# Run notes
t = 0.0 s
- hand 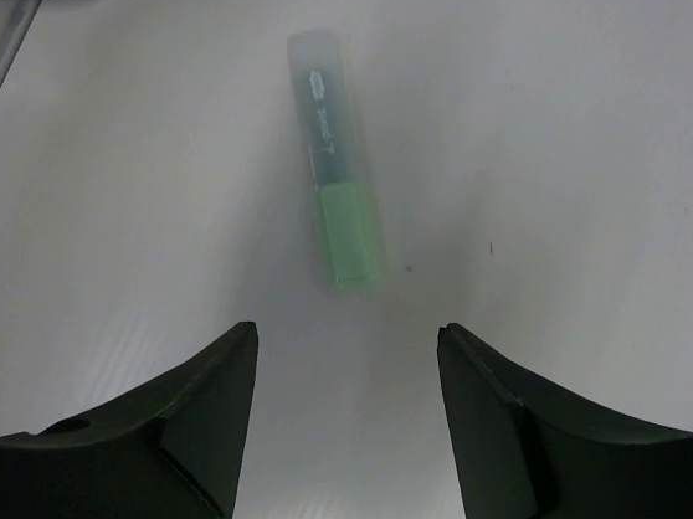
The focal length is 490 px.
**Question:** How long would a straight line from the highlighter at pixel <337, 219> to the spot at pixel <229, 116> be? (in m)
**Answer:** 0.072 m

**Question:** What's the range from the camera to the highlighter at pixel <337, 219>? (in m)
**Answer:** 0.217 m

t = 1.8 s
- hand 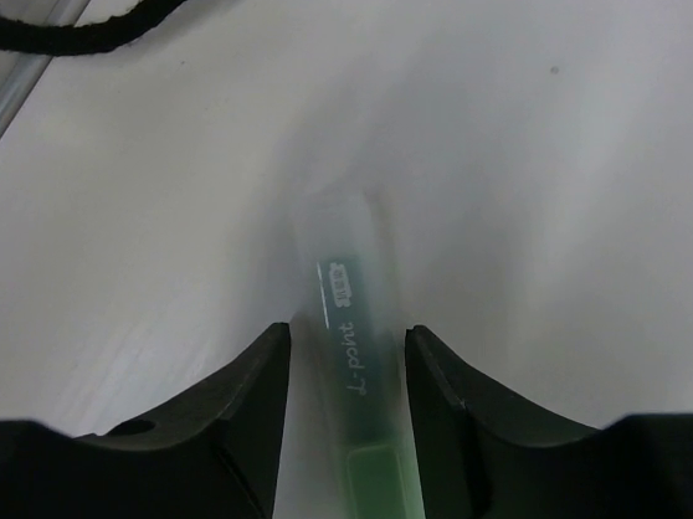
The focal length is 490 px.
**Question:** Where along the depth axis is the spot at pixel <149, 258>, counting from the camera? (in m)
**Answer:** 0.154 m

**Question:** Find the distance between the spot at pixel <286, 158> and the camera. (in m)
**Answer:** 0.156 m

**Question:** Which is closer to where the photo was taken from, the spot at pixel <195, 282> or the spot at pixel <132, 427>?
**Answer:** the spot at pixel <132, 427>

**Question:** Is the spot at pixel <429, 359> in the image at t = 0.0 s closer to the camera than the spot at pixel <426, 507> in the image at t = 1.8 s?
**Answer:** no

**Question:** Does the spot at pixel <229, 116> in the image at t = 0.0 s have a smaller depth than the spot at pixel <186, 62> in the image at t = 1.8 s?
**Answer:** no

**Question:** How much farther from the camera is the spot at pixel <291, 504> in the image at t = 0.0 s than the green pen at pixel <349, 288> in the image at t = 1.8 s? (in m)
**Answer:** 0.063 m

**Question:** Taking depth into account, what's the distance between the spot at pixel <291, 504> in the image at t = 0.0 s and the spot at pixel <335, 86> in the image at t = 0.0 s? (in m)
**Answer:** 0.192 m

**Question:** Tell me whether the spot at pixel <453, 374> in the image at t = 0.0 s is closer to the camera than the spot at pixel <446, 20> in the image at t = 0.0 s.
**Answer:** yes

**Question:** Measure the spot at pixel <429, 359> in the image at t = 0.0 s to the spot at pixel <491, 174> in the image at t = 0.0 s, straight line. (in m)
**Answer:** 0.091 m

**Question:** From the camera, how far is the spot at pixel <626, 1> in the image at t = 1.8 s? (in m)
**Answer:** 0.158 m

